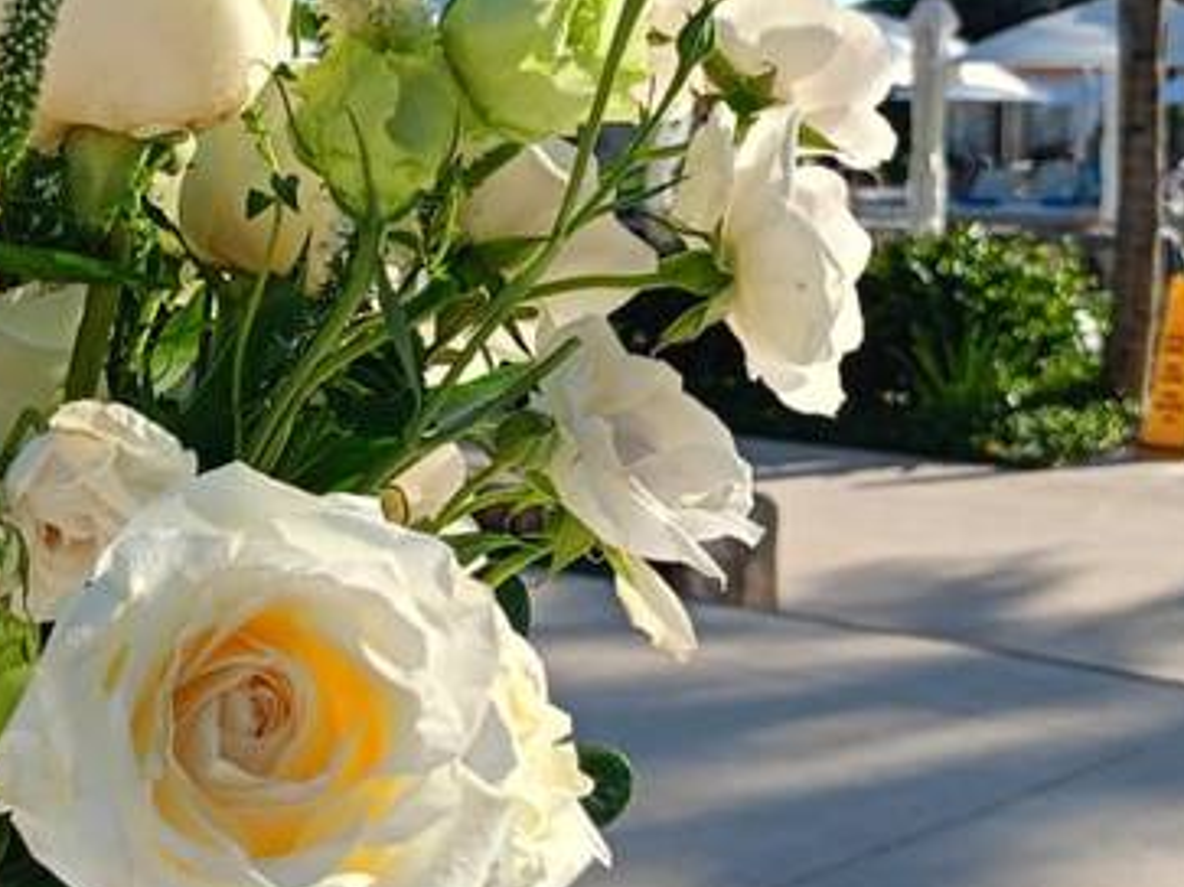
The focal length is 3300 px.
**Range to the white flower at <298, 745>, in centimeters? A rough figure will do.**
approximately 58 cm

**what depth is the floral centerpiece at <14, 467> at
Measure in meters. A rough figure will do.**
approximately 0.62 m

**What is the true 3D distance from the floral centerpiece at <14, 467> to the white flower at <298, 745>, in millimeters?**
approximately 83 mm

